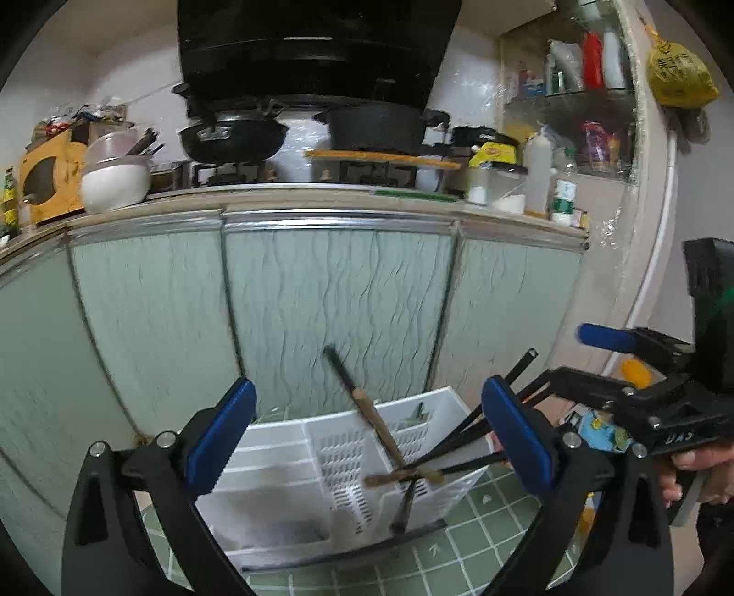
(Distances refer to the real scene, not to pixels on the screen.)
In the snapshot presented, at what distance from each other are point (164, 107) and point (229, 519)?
1.306 m

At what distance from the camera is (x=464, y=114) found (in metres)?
0.926

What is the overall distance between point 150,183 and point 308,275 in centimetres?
47.2

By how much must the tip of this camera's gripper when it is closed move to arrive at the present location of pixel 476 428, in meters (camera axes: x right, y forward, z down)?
(0.090, 0.073, 0.067)

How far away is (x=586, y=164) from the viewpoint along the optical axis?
59.6 centimetres

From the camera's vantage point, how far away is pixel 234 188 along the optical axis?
0.507 meters

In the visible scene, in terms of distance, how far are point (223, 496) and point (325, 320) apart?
1.472 ft

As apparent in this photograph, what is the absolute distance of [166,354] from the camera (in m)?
0.539

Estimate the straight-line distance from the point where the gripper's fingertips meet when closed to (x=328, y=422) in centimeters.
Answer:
10.6

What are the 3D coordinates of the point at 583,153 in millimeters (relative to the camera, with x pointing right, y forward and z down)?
(684, 601, -477)

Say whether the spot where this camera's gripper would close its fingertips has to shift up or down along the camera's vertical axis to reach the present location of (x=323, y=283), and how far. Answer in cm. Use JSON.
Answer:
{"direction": "up", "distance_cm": 7.5}

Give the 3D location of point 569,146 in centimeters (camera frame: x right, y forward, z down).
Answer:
(67.4, 65.2, -52.5)

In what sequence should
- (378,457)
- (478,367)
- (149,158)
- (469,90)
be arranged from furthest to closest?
(469,90), (478,367), (149,158), (378,457)

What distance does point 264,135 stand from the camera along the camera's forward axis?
0.604 meters

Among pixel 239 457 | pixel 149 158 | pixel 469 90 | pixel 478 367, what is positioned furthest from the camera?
pixel 469 90

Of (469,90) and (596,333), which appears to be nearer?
(596,333)

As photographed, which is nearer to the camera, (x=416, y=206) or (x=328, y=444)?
(x=328, y=444)

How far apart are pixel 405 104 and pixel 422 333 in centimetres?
81.4

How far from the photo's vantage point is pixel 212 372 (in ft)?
1.907

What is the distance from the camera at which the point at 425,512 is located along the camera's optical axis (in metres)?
0.201

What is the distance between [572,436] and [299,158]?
42.94 inches

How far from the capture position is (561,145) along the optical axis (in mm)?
682

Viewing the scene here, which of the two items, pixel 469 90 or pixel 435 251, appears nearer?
pixel 435 251

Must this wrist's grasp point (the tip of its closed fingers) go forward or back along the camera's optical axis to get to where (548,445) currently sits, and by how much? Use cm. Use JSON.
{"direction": "back", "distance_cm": 6.7}

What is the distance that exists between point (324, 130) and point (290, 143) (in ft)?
0.442

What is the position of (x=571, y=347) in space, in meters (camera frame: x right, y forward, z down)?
(0.614, 0.679, 0.131)

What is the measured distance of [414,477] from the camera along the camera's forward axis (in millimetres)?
183
